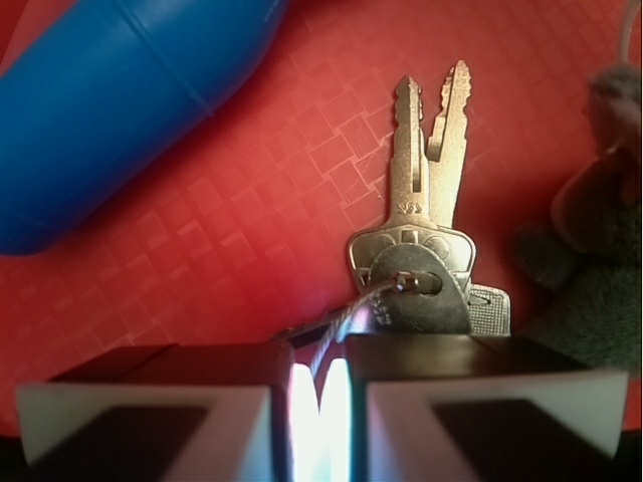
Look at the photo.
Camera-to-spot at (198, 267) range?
83 millimetres
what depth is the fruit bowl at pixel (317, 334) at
I don't see a fruit bowl.
